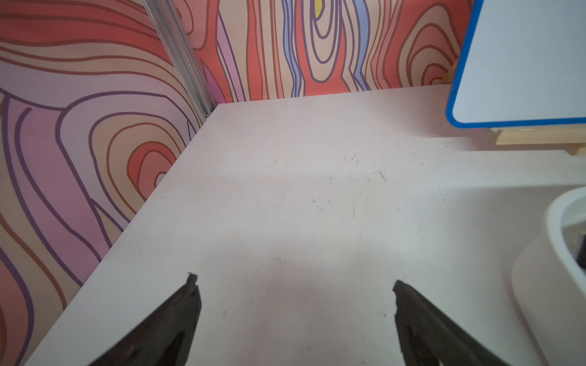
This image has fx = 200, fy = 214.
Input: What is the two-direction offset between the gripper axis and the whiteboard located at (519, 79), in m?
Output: 0.203 m right, 0.081 m up
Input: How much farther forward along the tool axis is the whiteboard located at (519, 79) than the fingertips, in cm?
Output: 13.9 cm
